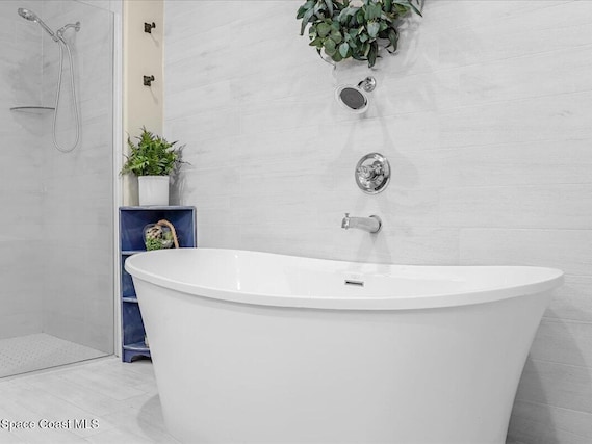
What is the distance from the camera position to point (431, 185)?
215cm

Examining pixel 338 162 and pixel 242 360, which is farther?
pixel 338 162

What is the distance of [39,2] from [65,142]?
724 millimetres

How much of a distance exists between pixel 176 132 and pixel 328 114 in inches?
44.7

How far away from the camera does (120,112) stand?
3057 millimetres

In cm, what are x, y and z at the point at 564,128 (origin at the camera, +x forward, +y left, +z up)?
(183, -94, 33)

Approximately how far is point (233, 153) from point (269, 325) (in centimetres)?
157

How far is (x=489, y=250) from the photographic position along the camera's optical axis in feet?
6.53

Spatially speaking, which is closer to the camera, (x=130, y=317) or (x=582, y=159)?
(x=582, y=159)

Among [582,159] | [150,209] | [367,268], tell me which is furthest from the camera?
[150,209]

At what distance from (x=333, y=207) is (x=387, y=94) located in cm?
57

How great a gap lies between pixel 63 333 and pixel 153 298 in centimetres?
125

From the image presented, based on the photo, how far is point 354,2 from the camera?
7.70 ft

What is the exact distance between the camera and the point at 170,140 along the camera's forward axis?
3231 millimetres

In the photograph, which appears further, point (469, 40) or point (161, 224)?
point (161, 224)

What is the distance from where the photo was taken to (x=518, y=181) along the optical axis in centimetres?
193

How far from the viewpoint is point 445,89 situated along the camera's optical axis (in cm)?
211

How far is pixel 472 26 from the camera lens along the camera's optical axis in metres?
2.04

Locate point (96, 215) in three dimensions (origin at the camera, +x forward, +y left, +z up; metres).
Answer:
(2.95, 1.13, 0.04)

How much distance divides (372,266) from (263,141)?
3.14 ft

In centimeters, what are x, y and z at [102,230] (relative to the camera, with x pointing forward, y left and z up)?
(299, 111, -5)

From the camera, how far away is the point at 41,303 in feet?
8.87

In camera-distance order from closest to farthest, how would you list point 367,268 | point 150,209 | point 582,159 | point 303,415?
point 303,415, point 582,159, point 367,268, point 150,209
